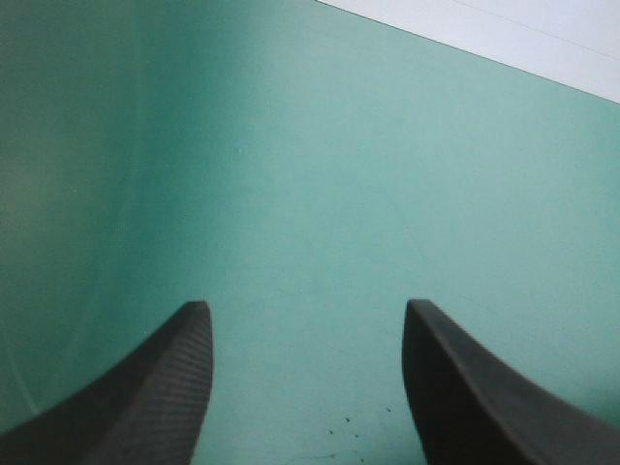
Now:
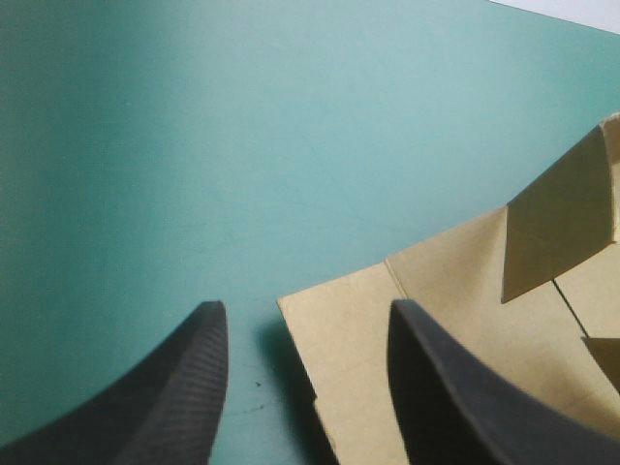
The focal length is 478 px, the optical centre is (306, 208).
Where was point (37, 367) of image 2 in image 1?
hidden
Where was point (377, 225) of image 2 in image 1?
[454, 293]
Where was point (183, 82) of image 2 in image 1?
[288, 136]
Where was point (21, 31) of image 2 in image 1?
[158, 77]
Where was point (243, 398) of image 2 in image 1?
[315, 444]
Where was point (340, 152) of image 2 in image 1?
[424, 217]
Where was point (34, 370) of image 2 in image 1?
hidden
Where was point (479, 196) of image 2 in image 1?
[558, 279]
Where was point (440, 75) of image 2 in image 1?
[526, 154]
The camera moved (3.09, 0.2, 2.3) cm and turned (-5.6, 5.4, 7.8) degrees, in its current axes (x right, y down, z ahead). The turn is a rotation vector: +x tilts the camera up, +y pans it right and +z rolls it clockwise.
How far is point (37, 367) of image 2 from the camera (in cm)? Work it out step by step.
Same point in image 1: hidden, so can't triangulate
Estimated depth ≈ 25.2 cm
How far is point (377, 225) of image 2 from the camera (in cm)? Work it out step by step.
Same point in image 1: (454, 293)
Lens distortion: small
Corrected for the turn = (454, 293) rotated by (5.6, -5.4, -7.8) degrees = (411, 227)
Disparity in x = 411 - 377 = 34 px
Pixels from centre = 411 - 306 = 105 px
Depth = (focal length * move right - pixels from centre * move ahead) / disparity = (478 * 3.09 - 105 * 2.3) / 34 = (1477.02 - 241.5) / 34 = 1235.52 / 34 = 36.3 cm
